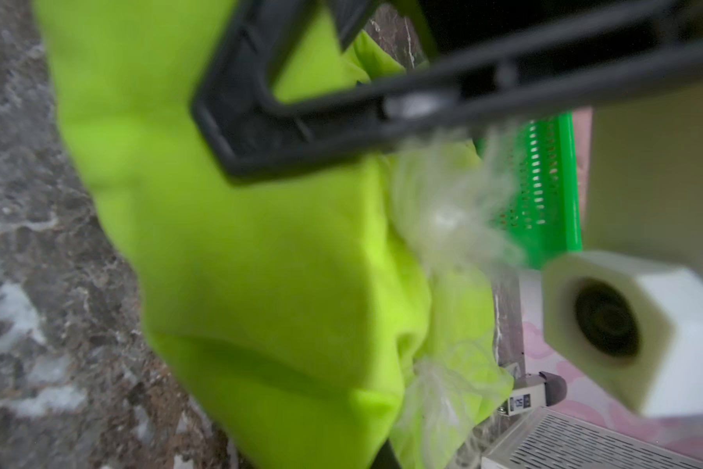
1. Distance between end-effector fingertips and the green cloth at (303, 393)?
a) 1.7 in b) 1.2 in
b
